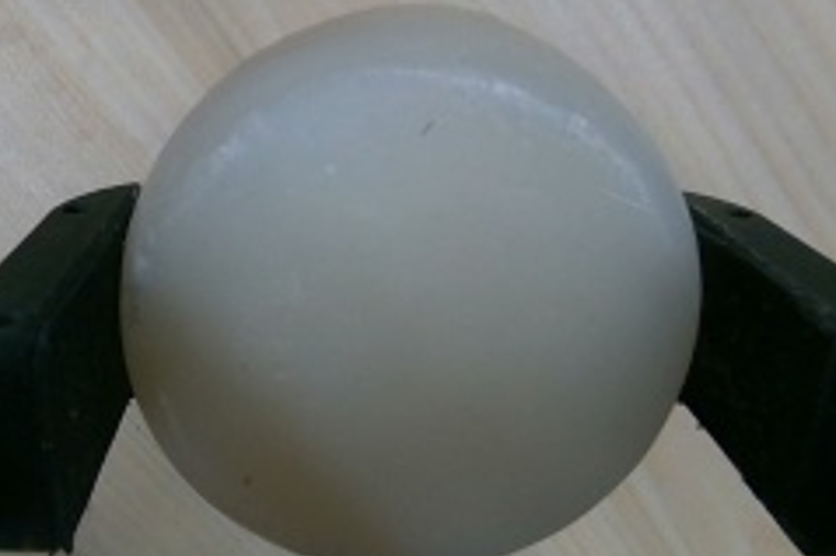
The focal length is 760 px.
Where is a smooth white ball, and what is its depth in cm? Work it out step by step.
Position in the image: (414, 267)
Edge pixels: (205, 495), (606, 95)
Apparent size = sqrt((606 - 205)^2 + (495 - 95)^2) = 566 px
True size ≈ 6.2 cm
Depth = focal length * true size / apparent size = 760 * 6.2 / 566 = 8.3 cm
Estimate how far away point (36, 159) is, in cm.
17.5
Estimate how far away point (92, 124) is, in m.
0.174
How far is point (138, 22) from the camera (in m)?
0.170
